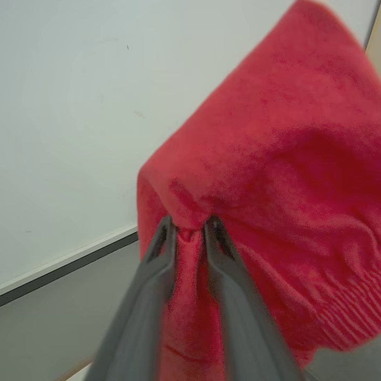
Between the point at <50, 120> and the point at <70, 241>, the nearer to the camera turns out to be the point at <50, 120>.
The camera's distance to the point at <95, 211> comes out to seventy-four centimetres.
The point at <187, 36> is at a depth of sixty-eight centimetres.
The depth of the point at <23, 261> is sixty-seven centimetres.
Measured point to point, the point at <187, 36> and the point at <12, 256> are seventy-three centimetres apart.
The camera depth at the point at <111, 88> is sixty-two centimetres.
